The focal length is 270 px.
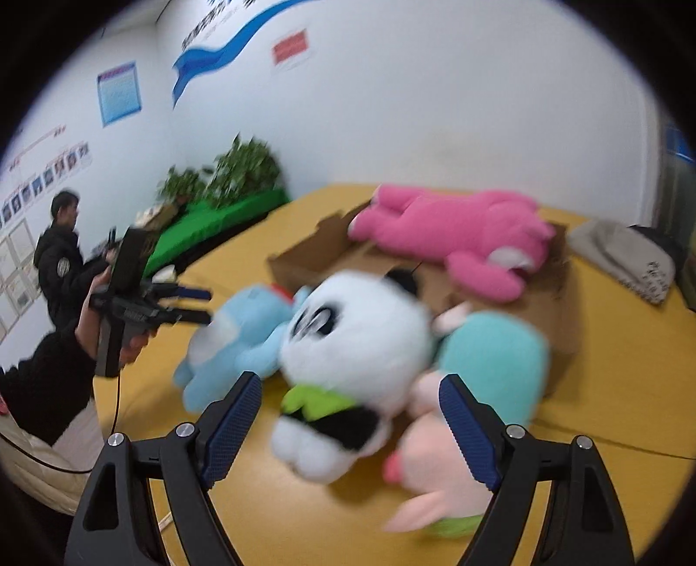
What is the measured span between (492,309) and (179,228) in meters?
1.501

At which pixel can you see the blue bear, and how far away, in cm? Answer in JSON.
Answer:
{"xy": [235, 344], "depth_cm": 29.5}

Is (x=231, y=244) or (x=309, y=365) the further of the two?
(x=231, y=244)

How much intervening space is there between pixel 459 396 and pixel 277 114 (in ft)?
4.780

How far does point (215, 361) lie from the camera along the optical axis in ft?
0.931

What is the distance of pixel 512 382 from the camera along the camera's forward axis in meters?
0.156

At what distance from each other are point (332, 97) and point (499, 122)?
67.7 cm

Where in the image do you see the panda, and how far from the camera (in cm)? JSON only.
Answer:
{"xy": [348, 348], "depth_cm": 20.2}

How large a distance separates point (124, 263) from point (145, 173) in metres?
2.312

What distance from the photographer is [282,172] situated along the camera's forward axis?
1332 millimetres

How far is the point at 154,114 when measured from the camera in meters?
1.429

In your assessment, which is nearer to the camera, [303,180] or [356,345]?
[356,345]

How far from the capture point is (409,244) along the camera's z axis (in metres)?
0.474

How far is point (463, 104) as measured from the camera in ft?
2.181

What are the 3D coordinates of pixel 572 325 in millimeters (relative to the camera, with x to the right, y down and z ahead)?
(243, 27, 218)

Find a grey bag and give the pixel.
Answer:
(626, 257)

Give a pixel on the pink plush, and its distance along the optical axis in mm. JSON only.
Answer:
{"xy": [456, 230], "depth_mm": 414}

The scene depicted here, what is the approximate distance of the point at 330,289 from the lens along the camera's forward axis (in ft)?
0.800

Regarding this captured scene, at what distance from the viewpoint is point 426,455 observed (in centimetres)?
15.7

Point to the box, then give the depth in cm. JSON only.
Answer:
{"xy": [552, 313], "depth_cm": 32.9}

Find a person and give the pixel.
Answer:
[61,257]

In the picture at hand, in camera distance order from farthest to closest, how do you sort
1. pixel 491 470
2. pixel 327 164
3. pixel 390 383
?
pixel 327 164 > pixel 390 383 > pixel 491 470

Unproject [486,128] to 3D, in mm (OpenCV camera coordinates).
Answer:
(455, -570, 672)
